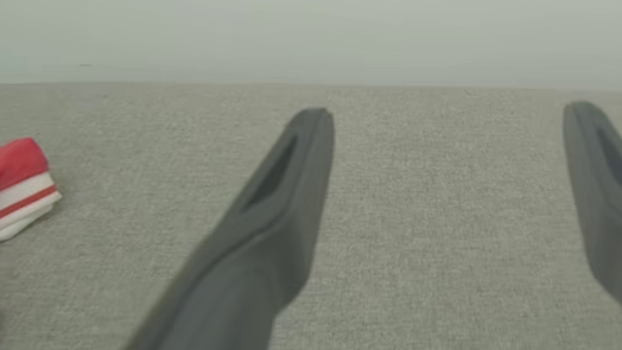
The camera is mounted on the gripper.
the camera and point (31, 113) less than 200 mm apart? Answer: no
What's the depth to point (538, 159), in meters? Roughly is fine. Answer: The camera is 0.35 m from point (538, 159).
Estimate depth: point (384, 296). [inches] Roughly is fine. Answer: The depth is 11 in.
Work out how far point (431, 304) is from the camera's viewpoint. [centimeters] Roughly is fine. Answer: I'd estimate 27 cm.
